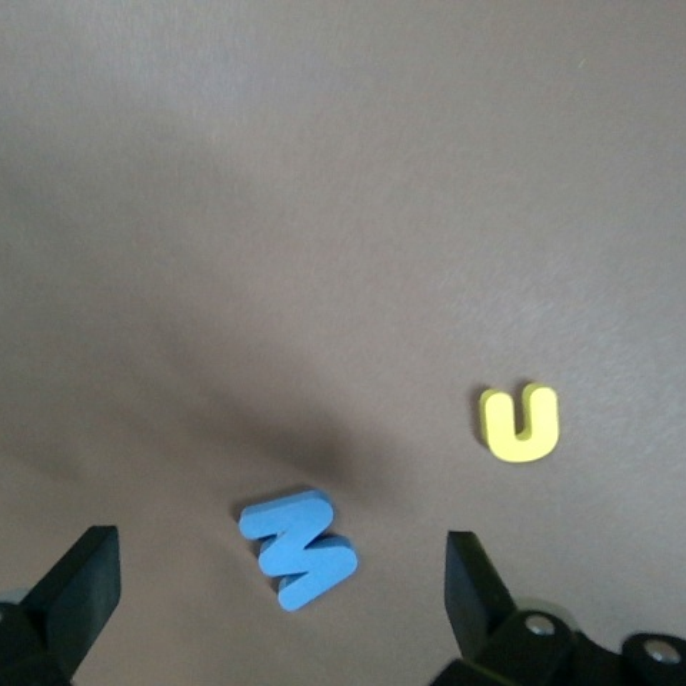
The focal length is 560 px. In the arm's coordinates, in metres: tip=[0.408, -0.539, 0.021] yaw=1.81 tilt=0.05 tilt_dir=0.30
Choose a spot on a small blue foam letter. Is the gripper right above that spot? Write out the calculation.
Small blue foam letter: at (297, 549)
Going straight down, the gripper lands at: (287, 526)
Offset right in the image ≈ 0.003 m
Offset up in the image ≈ -0.008 m
Image right, in the arm's axes = (cos(yaw), sin(yaw)) = (cos(1.81), sin(1.81)) = (-0.237, 0.972)
Image up, in the arm's axes = (-sin(yaw), cos(yaw)) = (-0.972, -0.237)
Move = offset right × image right + offset up × image up = 0.003 × (-0.237, 0.972) + (-0.008) × (-0.972, -0.237) = (0.007, 0.005) m
Goal = tip + move = (0.408, -0.539) + (0.007, 0.005) = (0.415, -0.534) m
Distance to move = √(0.007² + 0.005²) = 0.009 m
Lined up (within 0.02 m)? 0.009 < 0.02, so yes
